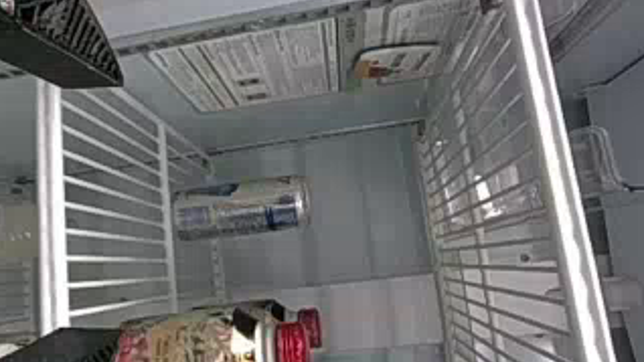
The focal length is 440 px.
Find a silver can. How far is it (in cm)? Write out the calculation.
Location: (260, 205)
Edges: (175, 216), (308, 200)
Size in pixels = sqrt((308 - 175)^2 + (216 - 200)^2) = 134 px
Actual size ≈ 12.9 cm
Depth = focal length * actual size / size in pixels = 440 * 12.9 / 134 = 42.4 cm
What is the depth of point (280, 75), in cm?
38.6
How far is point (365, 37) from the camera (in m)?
0.334
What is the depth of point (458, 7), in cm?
30.4
